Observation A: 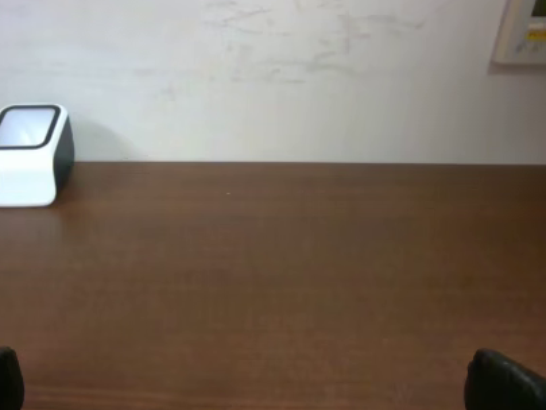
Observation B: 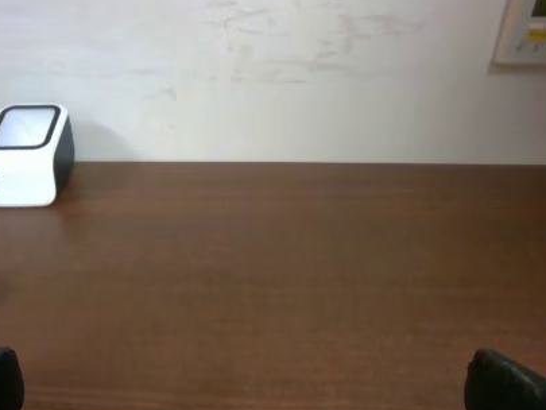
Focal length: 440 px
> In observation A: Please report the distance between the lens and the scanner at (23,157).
approximately 18.5 inches
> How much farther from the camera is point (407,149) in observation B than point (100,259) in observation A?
9.1 inches
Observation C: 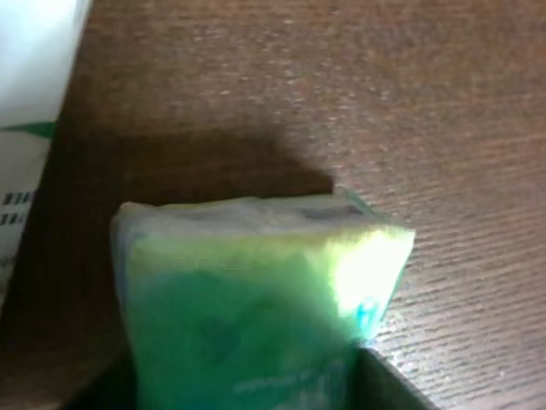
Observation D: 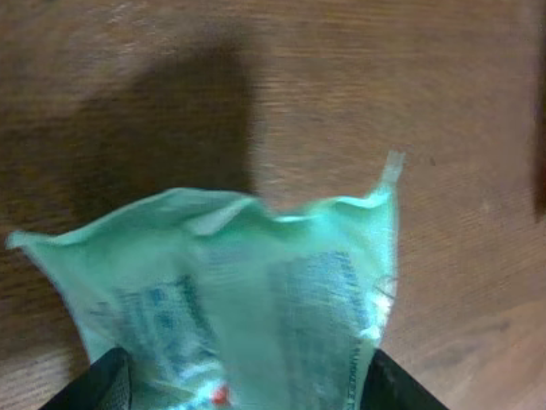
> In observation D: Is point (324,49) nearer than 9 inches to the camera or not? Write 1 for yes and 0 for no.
1
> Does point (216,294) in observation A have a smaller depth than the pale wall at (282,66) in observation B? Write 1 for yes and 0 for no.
1
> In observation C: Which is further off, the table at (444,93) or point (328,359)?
the table at (444,93)
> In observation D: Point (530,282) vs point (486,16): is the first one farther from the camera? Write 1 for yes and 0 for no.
1
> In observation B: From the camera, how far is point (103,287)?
approximately 14.7 inches
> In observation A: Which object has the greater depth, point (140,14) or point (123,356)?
point (140,14)
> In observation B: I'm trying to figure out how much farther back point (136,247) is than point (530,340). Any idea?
approximately 3.3 inches
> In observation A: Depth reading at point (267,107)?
approximately 23.6 inches
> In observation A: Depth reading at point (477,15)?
approximately 22.2 inches
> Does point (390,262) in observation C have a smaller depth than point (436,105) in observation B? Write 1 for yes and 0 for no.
1
